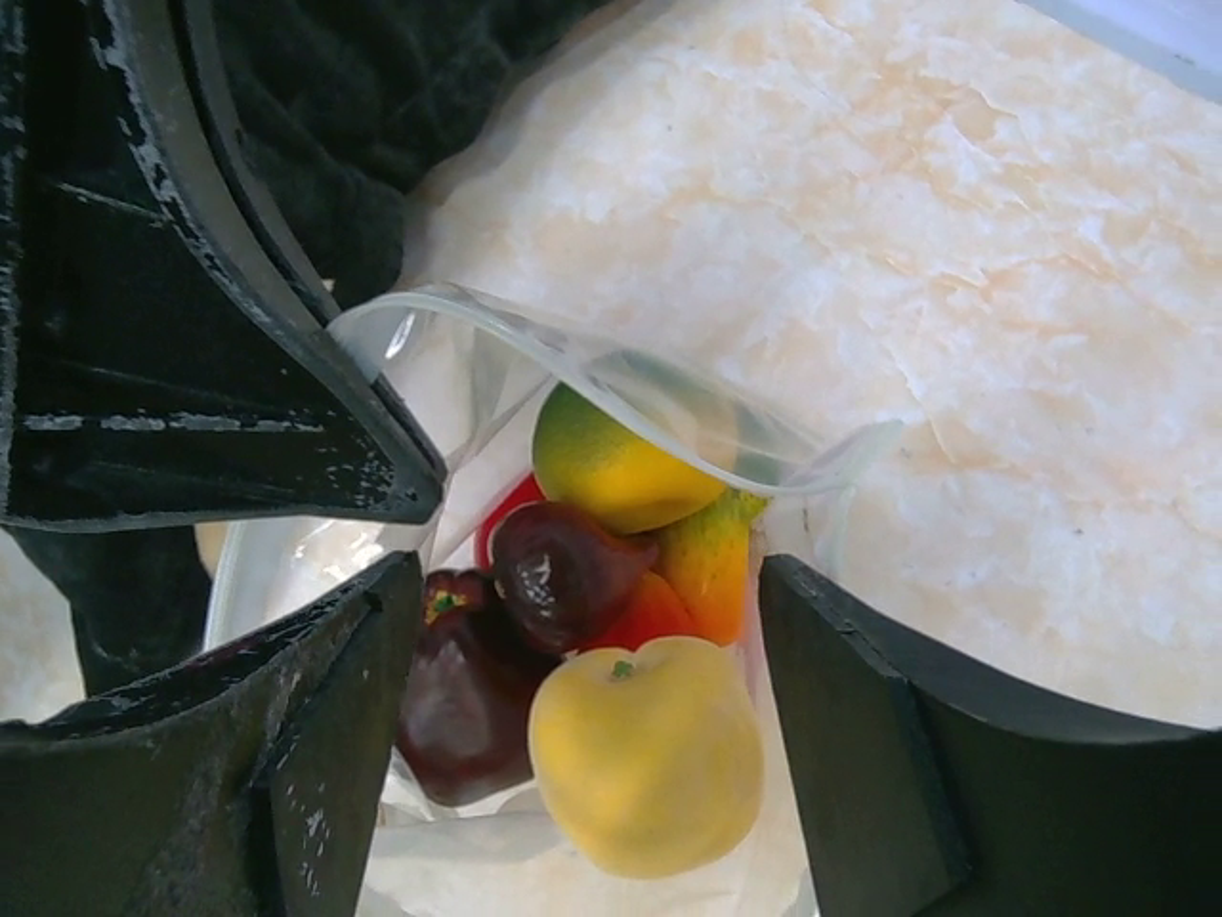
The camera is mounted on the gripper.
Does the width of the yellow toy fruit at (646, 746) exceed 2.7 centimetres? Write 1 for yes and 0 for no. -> 1
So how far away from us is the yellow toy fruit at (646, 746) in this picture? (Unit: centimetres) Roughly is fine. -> 18 centimetres
